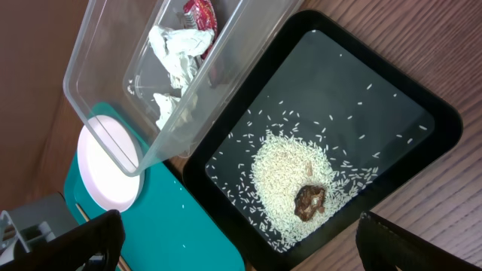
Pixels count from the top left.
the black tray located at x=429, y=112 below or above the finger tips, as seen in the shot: Above
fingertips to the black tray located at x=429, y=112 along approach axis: 0.152m
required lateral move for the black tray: Right
